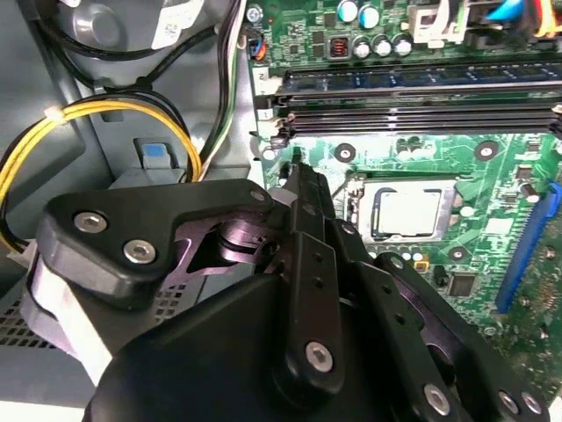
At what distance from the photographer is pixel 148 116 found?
21.1cm

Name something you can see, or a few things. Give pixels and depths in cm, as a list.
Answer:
- cpu (409, 214): 20.9 cm

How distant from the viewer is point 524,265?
213mm

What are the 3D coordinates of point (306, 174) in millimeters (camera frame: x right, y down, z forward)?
(12, -15, 154)

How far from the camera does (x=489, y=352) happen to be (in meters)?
0.09

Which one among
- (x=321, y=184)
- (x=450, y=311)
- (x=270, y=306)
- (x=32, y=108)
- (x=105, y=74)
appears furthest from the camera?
(x=105, y=74)

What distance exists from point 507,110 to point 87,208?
0.607 feet

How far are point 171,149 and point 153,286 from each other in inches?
6.57

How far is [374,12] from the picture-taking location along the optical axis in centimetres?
14.8

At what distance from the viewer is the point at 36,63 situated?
0.18m

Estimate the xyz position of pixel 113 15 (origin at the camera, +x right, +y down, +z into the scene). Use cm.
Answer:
(-8.7, -10.1, 18.0)

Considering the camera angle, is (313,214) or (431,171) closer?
(313,214)

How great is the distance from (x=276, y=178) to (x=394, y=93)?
0.269ft

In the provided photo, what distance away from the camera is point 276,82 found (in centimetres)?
16.0

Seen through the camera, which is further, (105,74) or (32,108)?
(105,74)

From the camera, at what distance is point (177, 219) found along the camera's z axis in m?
0.09

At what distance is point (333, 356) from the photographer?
0.07 meters

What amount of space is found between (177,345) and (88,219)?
0.03 metres
